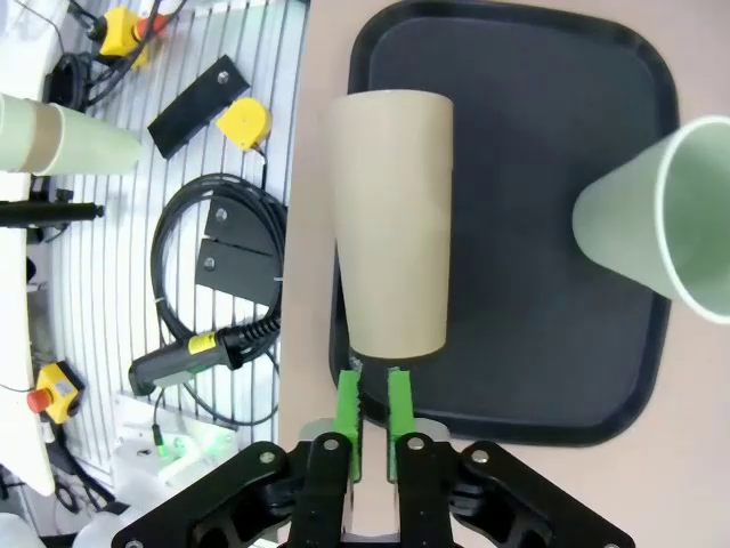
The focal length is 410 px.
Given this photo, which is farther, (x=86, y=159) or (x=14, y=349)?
(x=14, y=349)

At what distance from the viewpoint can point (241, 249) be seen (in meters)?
0.473

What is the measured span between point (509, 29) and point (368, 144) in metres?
0.171

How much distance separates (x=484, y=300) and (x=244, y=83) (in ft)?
1.257

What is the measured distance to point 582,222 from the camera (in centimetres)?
25.0

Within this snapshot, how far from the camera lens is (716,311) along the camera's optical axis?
129 mm

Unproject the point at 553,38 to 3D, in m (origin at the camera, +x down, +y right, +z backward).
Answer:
(-0.195, 0.145, -0.262)

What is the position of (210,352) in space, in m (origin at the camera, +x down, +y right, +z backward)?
(0.079, -0.189, -0.464)

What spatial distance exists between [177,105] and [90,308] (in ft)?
1.122

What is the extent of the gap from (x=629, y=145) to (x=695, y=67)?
0.117 metres

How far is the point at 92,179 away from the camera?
0.526 meters

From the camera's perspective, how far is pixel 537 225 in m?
0.284

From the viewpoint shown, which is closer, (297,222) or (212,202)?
(297,222)

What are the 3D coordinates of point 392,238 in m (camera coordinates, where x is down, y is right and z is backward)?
(-0.027, 0.013, -0.233)

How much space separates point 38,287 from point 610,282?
0.824 metres

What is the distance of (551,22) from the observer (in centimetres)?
25.7

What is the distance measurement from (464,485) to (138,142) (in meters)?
0.589

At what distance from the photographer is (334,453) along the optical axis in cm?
10.0

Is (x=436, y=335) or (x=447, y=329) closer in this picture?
(x=436, y=335)

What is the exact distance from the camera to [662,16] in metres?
0.238

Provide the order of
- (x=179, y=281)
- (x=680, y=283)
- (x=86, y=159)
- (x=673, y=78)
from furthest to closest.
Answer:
(x=179, y=281)
(x=86, y=159)
(x=673, y=78)
(x=680, y=283)

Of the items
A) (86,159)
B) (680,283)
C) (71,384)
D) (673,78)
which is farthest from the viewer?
(71,384)

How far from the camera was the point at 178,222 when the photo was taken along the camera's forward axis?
1.638 ft
